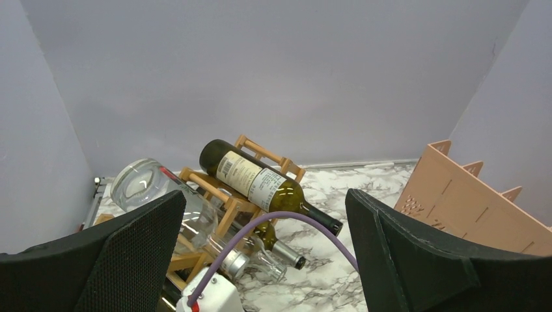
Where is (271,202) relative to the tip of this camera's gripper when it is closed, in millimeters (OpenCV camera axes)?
(-4, 53, 323)

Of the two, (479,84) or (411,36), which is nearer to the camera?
(411,36)

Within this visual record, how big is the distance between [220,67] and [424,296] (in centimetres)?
69.5

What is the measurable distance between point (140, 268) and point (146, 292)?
0.040 ft

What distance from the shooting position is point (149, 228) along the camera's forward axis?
0.106m

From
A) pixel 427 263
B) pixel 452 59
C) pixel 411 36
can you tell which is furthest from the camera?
pixel 452 59

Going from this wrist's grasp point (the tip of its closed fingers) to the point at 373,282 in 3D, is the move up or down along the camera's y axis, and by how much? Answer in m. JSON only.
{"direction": "down", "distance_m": 0.030}

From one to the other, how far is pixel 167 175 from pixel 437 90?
85.2cm

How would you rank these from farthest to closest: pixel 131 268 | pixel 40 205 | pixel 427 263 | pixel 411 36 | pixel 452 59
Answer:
pixel 452 59 > pixel 411 36 > pixel 40 205 > pixel 131 268 > pixel 427 263

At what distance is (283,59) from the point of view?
71.3cm

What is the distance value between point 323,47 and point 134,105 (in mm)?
500

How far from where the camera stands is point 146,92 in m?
0.690

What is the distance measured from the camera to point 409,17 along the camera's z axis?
71.8cm

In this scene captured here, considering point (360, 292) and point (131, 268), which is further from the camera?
point (360, 292)

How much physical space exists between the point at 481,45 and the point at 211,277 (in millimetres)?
967

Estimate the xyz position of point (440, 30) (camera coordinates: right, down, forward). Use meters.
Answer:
(0.441, -0.351, 0.760)

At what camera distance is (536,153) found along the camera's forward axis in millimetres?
772

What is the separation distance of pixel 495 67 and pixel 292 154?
2.250ft

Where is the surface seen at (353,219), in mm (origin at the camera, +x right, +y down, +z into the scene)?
(37, 29, 138)

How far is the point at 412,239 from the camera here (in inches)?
3.22

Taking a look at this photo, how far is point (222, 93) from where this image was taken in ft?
2.411

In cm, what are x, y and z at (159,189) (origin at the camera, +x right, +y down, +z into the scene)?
(-18.3, 4.6, 43.0)

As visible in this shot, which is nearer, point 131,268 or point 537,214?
point 131,268

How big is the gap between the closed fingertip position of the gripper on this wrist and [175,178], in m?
0.333

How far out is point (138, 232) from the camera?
0.320 feet

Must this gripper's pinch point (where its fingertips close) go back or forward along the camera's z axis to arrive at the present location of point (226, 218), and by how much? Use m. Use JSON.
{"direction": "forward", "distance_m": 0.304}

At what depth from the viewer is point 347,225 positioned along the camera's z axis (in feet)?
2.493
